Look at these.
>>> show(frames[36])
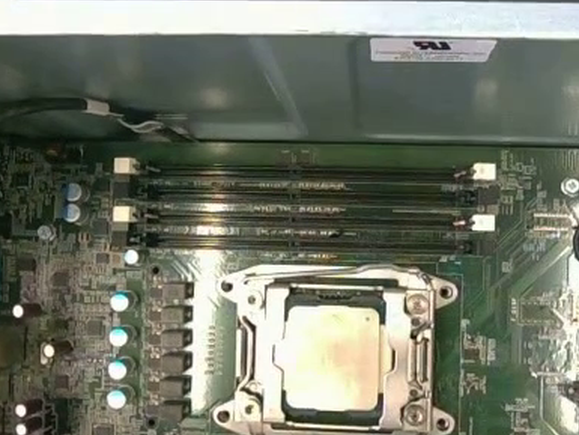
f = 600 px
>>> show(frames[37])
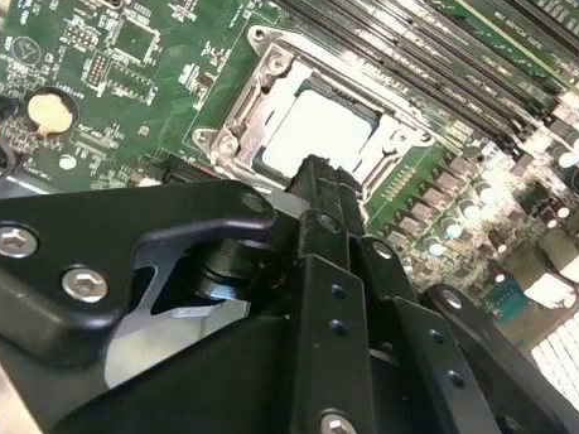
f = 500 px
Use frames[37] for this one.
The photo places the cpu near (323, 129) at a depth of 23.4 centimeters.
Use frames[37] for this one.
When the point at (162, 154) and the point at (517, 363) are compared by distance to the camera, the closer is the point at (517, 363).
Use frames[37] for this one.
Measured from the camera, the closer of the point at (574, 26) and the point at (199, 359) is the point at (199, 359).
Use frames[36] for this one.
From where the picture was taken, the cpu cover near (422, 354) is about 24.2 centimeters away.
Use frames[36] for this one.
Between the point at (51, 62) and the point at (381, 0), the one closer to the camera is the point at (381, 0).
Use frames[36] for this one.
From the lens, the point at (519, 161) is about 24.9 centimeters away.
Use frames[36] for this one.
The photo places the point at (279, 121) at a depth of 22.8 centimeters.
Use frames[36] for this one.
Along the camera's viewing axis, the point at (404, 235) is 25.2 centimeters out.
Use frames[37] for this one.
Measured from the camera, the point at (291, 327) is 8.2 centimeters away.
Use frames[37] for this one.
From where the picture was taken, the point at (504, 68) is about 22.6 centimeters away.
